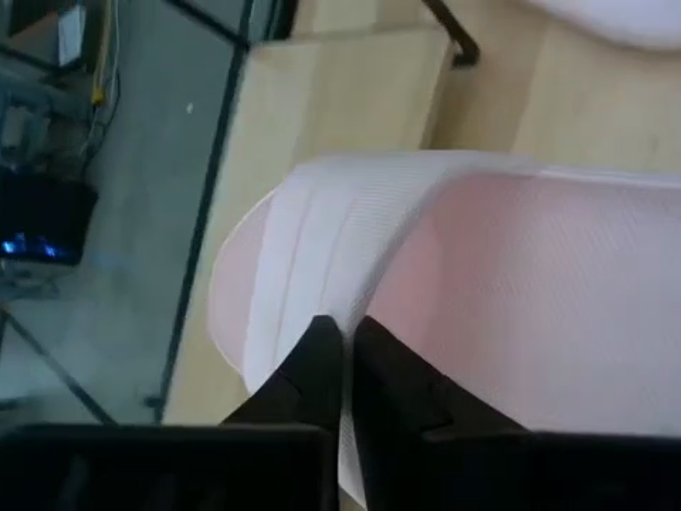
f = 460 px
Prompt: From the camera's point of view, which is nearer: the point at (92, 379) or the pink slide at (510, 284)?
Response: the pink slide at (510, 284)

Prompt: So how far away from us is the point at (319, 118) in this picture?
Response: 35.6 cm

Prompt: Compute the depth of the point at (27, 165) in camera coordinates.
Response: 278.0 cm

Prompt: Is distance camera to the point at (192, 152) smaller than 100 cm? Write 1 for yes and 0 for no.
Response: 0

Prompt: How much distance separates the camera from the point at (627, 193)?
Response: 12.6 cm

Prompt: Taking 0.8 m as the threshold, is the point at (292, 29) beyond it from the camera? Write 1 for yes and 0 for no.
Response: 0

